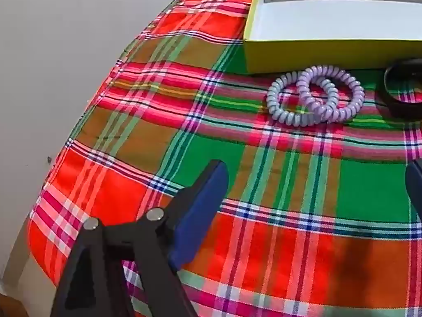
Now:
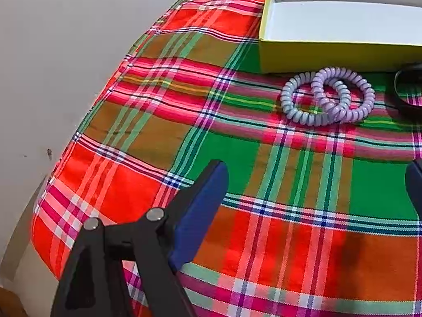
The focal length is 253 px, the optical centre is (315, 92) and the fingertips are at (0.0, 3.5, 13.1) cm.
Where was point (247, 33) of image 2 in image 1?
[236, 35]
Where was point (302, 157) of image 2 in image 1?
[287, 159]
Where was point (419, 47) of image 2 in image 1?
[411, 42]
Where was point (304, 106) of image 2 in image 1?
[290, 106]
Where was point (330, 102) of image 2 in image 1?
[316, 101]
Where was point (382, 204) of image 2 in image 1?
[371, 207]
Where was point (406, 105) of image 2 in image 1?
[397, 102]
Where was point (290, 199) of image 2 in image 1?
[275, 202]
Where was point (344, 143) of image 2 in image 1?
[331, 143]
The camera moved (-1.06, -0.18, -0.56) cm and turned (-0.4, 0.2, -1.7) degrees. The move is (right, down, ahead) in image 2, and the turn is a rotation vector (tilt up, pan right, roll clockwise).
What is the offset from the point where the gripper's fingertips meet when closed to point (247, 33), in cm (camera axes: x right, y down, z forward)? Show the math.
Match in image 1: (236, 35)
Lens distortion: too large to triangulate
Depth by eye ≈ 26.0 cm
Right of the camera ≈ -7.2 cm
Down from the camera ≈ -6.3 cm
From the fingertips = (right, down, depth) − fingertips = (-7.2, -6.3, 26.0) − (0.0, 3.5, 13.1) = (-7.2, -9.8, 12.9) cm
Would the fingertips close on that exact spot? no
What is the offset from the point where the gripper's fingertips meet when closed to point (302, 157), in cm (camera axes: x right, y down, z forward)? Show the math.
Match in image 1: (287, 159)
Lens distortion: small
Corrected for the turn = (287, 159) rotated by (0.4, -0.2, 1.7) degrees = (284, 156)
Shift in x = 284 − 302 = -18 px
Pixels from centre = 284 − 315 = -31 px
Depth = (focal length × move right − pixels from centre × move ahead) ÷ shift = (253 × (-1.06) − (-31) × (-0.56)) ÷ (-18) = (-268.18 − 17.36) ÷ (-18) = -285.54 ÷ (-18) = 15.9 cm
Right of the camera = (x − centre x) × depth ÷ focal length = (302 − 315) × 15.9 ÷ 253 = -0.8 cm
Down from the camera = (y − centre y) × depth ÷ focal length = (157 − 92) × 15.9 ÷ 253 = 4.1 cm
From the fingertips = (right, down, depth) − fingertips = (-0.8, 4.1, 15.9) − (0.0, 3.5, 13.1) = (-0.8, 0.6, 2.8) cm
Would the fingertips close on that exact spot? no
